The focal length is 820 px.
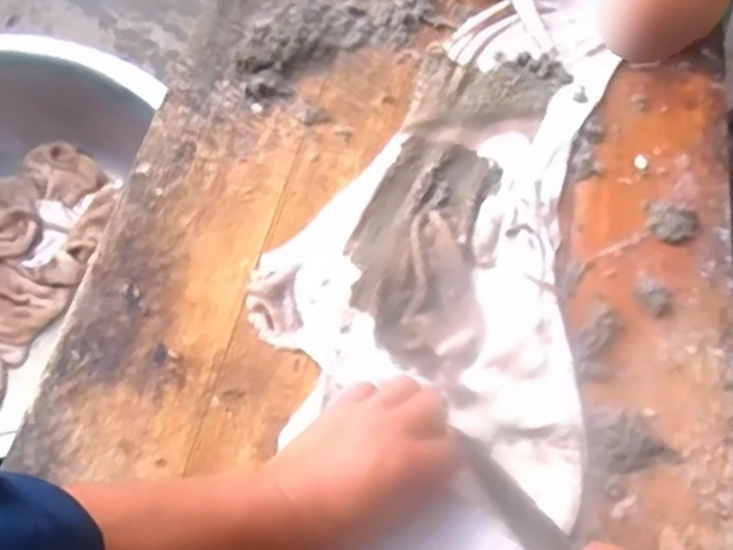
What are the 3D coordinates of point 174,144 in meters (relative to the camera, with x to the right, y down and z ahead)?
(-0.164, -0.111, 0.702)

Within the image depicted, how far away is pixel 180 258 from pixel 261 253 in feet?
0.209

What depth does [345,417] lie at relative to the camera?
1.745 feet

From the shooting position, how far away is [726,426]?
62.3 cm

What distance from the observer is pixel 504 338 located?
2.033 ft

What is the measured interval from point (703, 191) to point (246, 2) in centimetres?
45.4

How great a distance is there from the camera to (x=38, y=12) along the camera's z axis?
128.1cm

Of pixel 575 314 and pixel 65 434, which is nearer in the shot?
pixel 65 434

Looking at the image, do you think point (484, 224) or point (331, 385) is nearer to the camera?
point (331, 385)

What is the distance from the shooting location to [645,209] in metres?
0.725

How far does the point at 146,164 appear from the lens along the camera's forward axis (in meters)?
0.684

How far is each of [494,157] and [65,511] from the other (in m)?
0.491

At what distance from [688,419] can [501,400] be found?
5.66 inches

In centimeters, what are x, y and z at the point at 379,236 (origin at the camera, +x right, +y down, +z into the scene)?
(1.0, -2.9, 66.4)

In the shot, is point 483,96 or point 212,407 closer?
point 212,407

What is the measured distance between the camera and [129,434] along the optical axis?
55.2cm

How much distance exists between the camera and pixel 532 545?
0.538 m

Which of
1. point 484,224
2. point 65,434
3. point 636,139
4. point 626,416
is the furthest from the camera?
point 636,139

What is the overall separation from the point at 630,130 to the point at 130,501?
567 mm

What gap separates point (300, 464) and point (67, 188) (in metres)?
0.688

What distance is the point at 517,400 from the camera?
59.3cm

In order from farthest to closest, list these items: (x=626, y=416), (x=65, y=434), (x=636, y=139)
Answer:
(x=636, y=139) > (x=626, y=416) > (x=65, y=434)

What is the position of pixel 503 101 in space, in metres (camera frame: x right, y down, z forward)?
(0.121, -0.155, 0.774)
